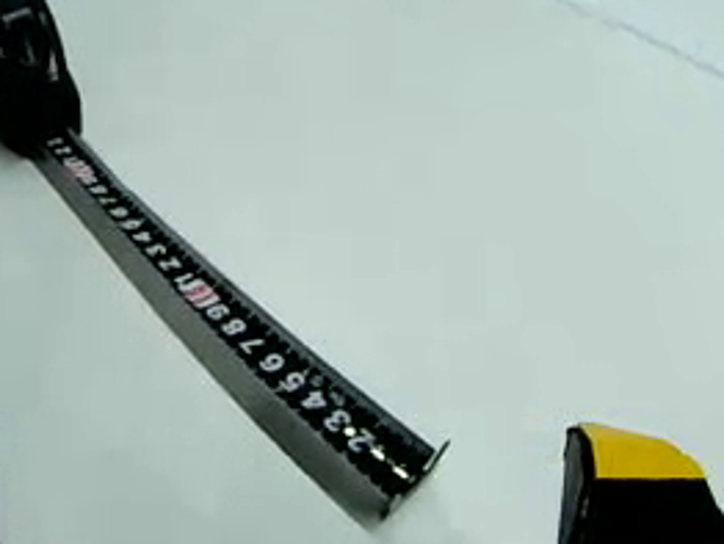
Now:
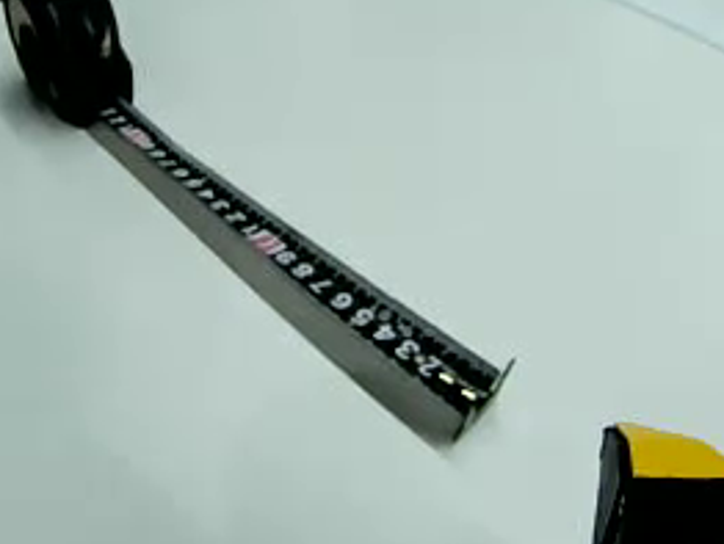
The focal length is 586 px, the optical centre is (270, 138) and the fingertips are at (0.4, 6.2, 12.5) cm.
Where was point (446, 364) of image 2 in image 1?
[377, 438]
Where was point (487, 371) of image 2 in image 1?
[421, 448]
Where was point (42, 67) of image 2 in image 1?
out of view
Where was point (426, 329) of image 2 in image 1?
[359, 399]
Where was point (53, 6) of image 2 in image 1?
out of view
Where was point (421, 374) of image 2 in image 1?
[349, 448]
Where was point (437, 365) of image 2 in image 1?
[368, 439]
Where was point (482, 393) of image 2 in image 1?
[413, 473]
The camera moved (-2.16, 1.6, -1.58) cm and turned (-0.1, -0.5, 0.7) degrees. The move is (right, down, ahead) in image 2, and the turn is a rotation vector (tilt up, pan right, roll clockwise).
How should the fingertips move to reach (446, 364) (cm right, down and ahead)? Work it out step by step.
In image 1: (377, 438)
Lens distortion: too large to triangulate
Depth: about 17.3 cm
Right of the camera: about 5.7 cm
Down from the camera: about 7.3 cm
From the fingertips = (right, down, depth) - fingertips = (5.7, 7.3, 17.3) - (0.4, 6.2, 12.5) = (5.3, 1.1, 4.8) cm
Between the fingers? no
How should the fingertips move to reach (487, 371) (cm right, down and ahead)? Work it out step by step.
In image 1: (421, 448)
Lens distortion: too large to triangulate
Depth: about 16.7 cm
Right of the camera: about 6.9 cm
Down from the camera: about 7.4 cm
From the fingertips = (right, down, depth) - fingertips = (6.9, 7.4, 16.7) - (0.4, 6.2, 12.5) = (6.5, 1.2, 4.2) cm
Between the fingers? no
